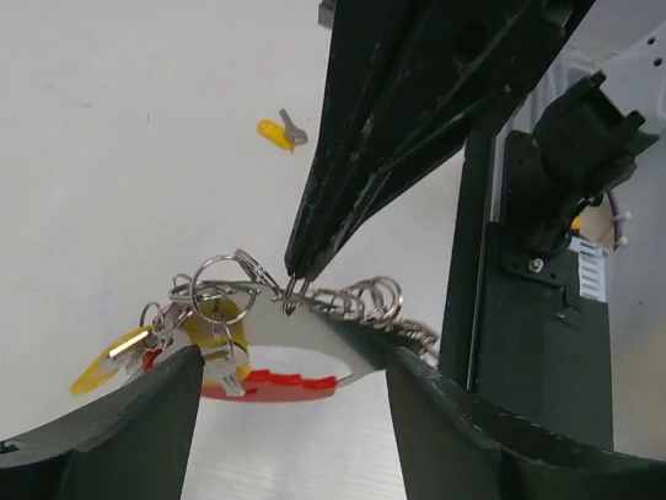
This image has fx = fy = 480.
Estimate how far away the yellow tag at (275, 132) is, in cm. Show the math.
Real size ≈ 4.6 cm
Edge pixels: (259, 122), (293, 144)
Size in pixels = √((293 - 259)² + (144 - 122)²) = 40 px
Depth = focal length · real size / size in pixels = 480 · 4.6 / 40 = 55.2 cm
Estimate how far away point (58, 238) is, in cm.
43.9
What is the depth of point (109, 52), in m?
0.544
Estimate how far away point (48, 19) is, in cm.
55.2
